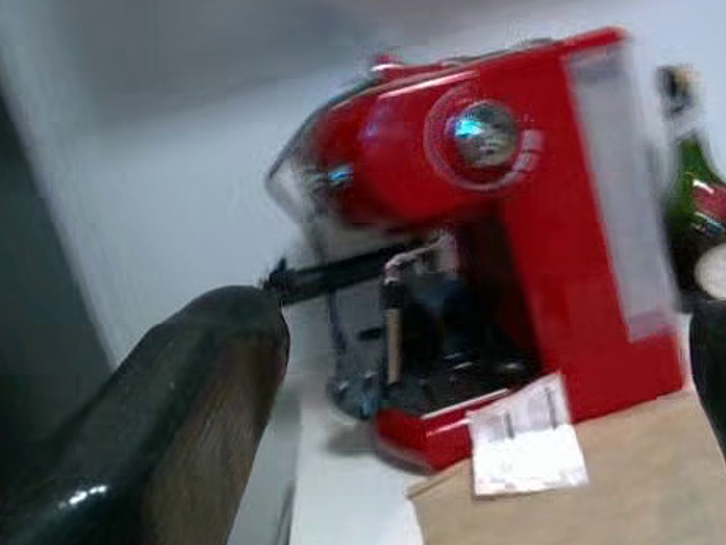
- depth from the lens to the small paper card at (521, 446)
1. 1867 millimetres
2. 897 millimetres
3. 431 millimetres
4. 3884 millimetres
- 3
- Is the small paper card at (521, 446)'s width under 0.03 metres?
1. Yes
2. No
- 2
